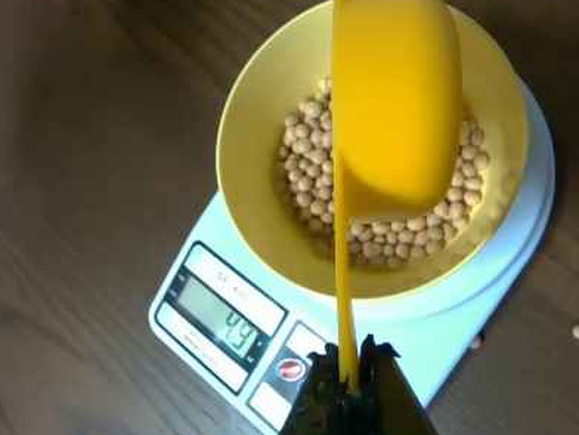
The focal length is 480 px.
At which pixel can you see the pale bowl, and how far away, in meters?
(248, 120), 0.206 meters

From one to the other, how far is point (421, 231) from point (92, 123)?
242mm

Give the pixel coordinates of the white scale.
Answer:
(522, 207)

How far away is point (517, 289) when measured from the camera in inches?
8.73

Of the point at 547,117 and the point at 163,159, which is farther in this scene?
the point at 163,159

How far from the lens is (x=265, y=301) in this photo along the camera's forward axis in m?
0.248

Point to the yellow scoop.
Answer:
[392, 104]

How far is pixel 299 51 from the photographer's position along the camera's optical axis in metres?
0.200

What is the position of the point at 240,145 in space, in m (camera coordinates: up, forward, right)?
(0.030, 0.205, -0.020)

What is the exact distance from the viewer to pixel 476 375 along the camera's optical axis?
224mm

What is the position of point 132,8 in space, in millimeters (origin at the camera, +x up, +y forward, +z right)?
(142, 338, -106)

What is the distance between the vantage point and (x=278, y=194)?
216mm

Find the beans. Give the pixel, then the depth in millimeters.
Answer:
(307,164), 213 millimeters

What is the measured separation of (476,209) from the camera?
19.1cm

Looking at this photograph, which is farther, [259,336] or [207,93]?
[207,93]

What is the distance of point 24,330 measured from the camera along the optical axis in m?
0.333

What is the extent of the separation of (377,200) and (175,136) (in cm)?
22.8

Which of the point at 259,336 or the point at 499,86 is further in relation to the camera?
the point at 259,336

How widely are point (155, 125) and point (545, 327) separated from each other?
0.837 ft

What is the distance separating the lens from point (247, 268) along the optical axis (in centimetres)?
25.4

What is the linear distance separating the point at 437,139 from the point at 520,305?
154mm
